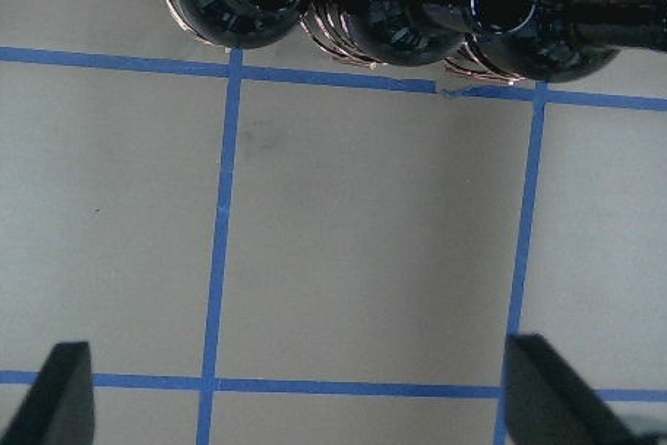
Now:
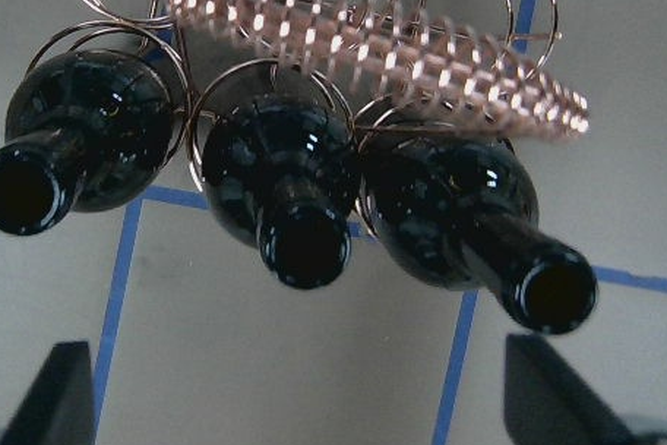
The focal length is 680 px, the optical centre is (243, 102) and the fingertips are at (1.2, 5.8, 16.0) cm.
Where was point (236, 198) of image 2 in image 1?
[380, 19]
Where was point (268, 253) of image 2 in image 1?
[469, 12]
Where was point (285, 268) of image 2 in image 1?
[488, 19]
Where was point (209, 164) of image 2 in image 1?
[350, 1]
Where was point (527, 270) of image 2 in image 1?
out of view
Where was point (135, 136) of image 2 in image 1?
out of view
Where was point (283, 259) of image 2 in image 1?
[485, 12]
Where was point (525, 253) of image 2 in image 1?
out of view
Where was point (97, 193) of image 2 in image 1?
[256, 29]
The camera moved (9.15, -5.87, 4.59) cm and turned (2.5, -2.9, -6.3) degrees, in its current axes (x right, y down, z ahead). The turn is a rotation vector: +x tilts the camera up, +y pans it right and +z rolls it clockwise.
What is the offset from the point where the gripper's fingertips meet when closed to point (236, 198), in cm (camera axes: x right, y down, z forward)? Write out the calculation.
Match in image 1: (380, 19)
Lens distortion: small
Without the rotation = (380, 19) rotated by (-2.5, 2.9, 6.3) degrees = (422, 66)
Parallax in x = 422 - 236 = 186 px
Pixels from centre = 422 - 243 = 179 px
Depth = (focal length * move right - pixels from centre * move ahead) / parallax = (680 * 9.15 - 179 * 4.59) / 186 = (6222 - 821.61) / 186 = 5400.39 / 186 = 29.0 cm
Right of the camera = (x - centre x) * depth / focal length = (236 - 243) * 29.0 / 680 = -0.3 cm
Down from the camera = (y - centre y) * depth / focal length = (198 - 102) * 29.0 / 680 = 4.1 cm
From the fingertips = (right, down, depth) - fingertips = (-0.3, 4.1, 29.0) - (1.2, 5.8, 16.0) = (-1.5, -1.7, 13.0) cm
Between the fingers? no
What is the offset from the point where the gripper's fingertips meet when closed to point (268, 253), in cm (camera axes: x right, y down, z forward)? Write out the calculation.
Match in image 1: (469, 12)
Lens distortion: small
Without the rotation = (469, 12) rotated by (-2.5, 2.9, 6.3) degrees = (514, 68)
Parallax in x = 514 - 268 = 246 px
Pixels from centre = 514 - 243 = 271 px
Depth = (focal length * move right - pixels from centre * move ahead) / parallax = (680 * 9.15 - 271 * 4.59) / 246 = (6222 - 1243.89) / 246 = 4978.11 / 246 = 20.2 cm
Right of the camera = (x - centre x) * depth / focal length = (268 - 243) * 20.2 / 680 = 0.7 cm
Down from the camera = (y - centre y) * depth / focal length = (253 - 102) * 20.2 / 680 = 4.5 cm
From the fingertips = (right, down, depth) - fingertips = (0.7, 4.5, 20.2) - (1.2, 5.8, 16.0) = (-0.5, -1.3, 4.2) cm
Between the fingers? no
